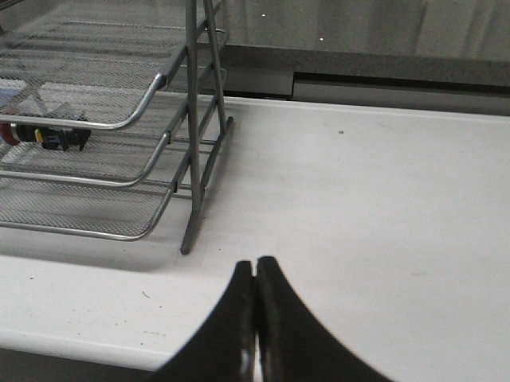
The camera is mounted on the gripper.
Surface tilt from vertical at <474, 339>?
90 degrees
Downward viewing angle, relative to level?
41 degrees
